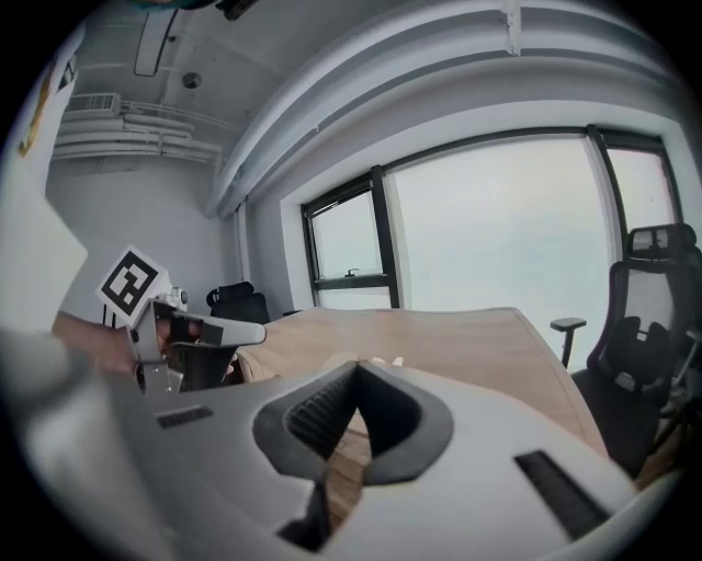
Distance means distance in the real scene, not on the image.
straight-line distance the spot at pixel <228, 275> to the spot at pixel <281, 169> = 1.553 m.
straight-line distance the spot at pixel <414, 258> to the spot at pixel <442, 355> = 0.875 m.
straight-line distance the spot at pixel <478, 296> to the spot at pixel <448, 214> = 0.594 m.
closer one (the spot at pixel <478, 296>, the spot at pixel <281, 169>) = The spot at pixel <478, 296>.
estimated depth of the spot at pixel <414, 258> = 1.192 m.
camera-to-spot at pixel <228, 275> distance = 1.934 m.
